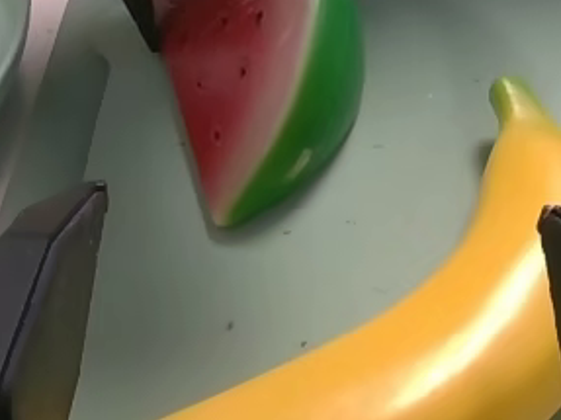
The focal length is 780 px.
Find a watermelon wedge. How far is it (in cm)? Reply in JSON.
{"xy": [262, 45], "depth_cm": 22.5}
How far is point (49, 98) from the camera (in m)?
0.250
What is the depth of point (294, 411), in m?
0.146
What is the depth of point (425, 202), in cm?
21.5
